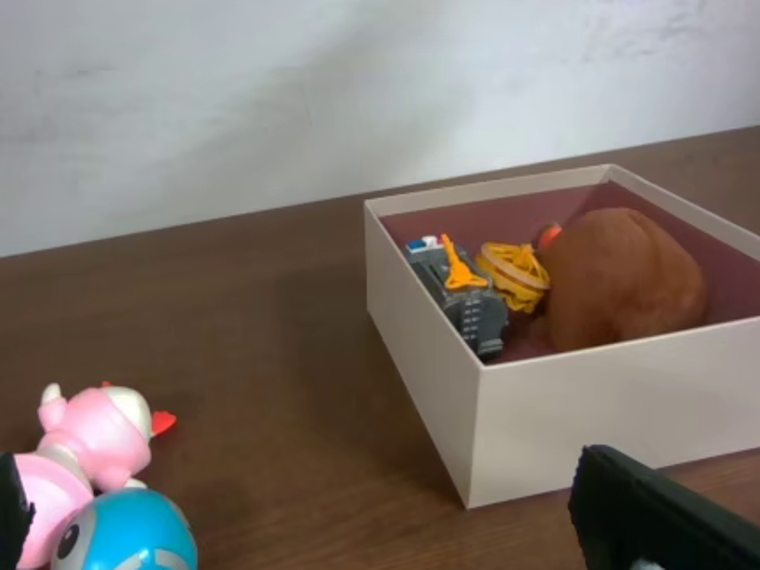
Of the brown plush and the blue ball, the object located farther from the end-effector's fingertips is the brown plush.
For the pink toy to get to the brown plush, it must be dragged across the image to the right.
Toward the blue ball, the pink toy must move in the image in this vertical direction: down.
